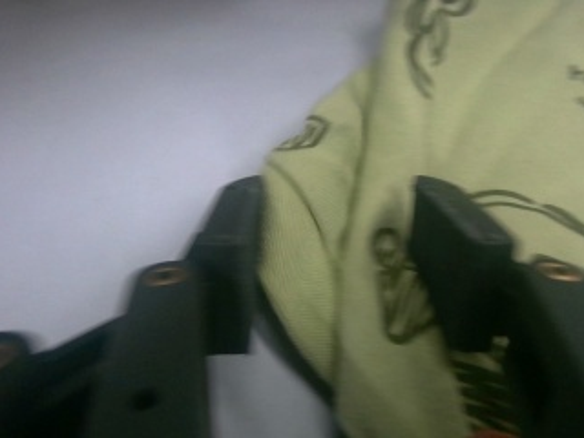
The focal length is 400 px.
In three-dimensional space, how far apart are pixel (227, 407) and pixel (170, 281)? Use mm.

My estimate is 35 millimetres.

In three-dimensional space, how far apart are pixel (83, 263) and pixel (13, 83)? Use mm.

My estimate is 69 millimetres.

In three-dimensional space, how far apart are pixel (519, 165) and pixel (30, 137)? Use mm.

My estimate is 139 millimetres.

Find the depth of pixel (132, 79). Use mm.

The camera is 133 millimetres from pixel (132, 79).

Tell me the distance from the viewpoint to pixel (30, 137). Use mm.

Its depth is about 122 millimetres.

